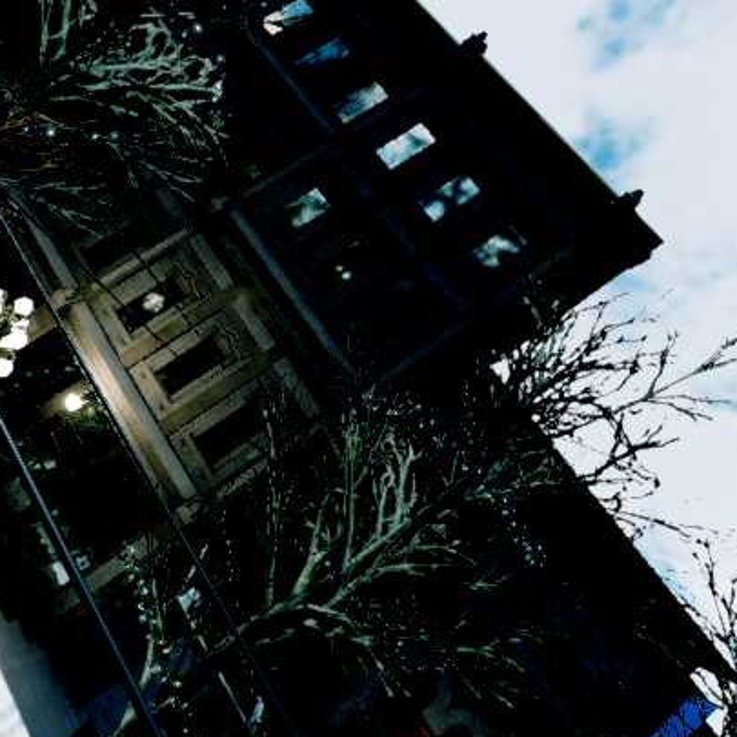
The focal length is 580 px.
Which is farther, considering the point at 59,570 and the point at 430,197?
the point at 430,197

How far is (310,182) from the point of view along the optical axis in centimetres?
1265

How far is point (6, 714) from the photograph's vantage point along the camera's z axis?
352 inches

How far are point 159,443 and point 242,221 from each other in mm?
4859

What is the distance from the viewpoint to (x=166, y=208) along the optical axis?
41.0 feet

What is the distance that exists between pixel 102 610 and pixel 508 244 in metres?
10.8

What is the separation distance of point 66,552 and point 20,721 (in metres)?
10.0

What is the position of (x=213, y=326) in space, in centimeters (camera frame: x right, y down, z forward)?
(-324, -93, 1179)

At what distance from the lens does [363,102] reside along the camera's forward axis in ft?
44.5

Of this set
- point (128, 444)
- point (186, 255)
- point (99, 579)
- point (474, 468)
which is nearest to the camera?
point (128, 444)

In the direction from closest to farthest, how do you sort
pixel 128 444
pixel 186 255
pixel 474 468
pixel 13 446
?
1. pixel 13 446
2. pixel 128 444
3. pixel 474 468
4. pixel 186 255

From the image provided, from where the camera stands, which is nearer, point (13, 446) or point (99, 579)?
point (13, 446)

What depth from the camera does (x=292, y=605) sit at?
7.61 m

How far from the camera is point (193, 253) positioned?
12.0 m

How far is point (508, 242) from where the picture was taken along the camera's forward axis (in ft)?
42.0

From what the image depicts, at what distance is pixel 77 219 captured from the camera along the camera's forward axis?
1239 cm

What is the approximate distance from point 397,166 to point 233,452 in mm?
7205

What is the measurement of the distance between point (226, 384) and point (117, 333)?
2.61 m

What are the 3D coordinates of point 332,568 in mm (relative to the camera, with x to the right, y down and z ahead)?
(-764, 3679, 11652)

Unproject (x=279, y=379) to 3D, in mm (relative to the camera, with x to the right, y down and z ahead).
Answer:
(-1824, 137, 11618)

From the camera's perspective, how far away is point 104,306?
11.7 m

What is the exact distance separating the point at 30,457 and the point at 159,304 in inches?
151

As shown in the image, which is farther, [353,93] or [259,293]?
[353,93]
